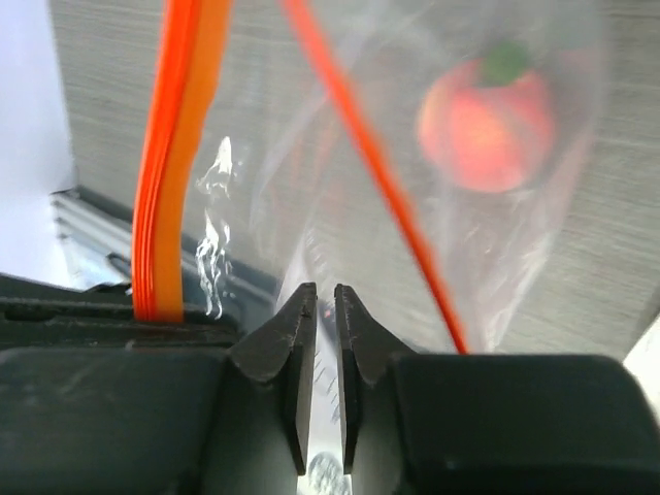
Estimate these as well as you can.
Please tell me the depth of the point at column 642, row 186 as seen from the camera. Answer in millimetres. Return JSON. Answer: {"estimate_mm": 235}
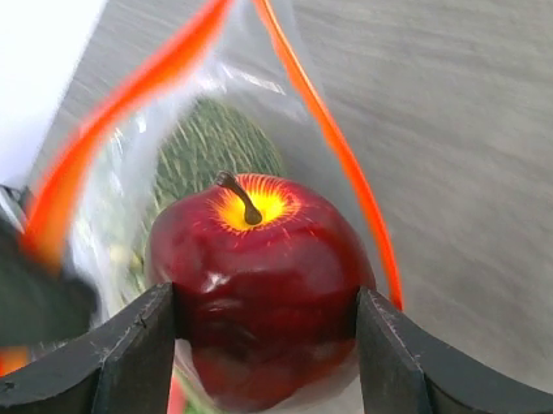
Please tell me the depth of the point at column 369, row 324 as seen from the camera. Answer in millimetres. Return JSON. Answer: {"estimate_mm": 127}
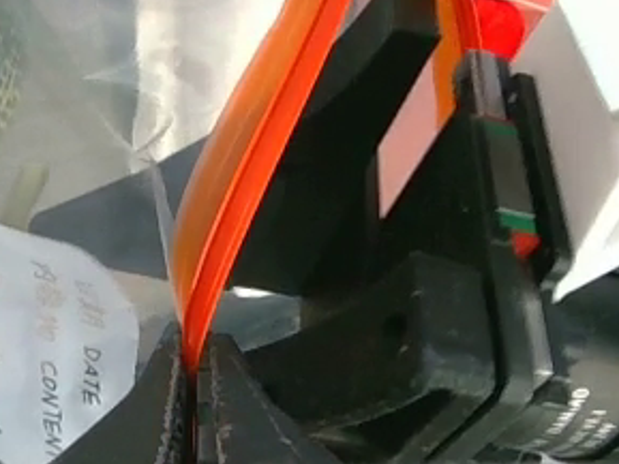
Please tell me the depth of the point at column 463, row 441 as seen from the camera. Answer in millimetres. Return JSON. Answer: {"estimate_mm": 144}
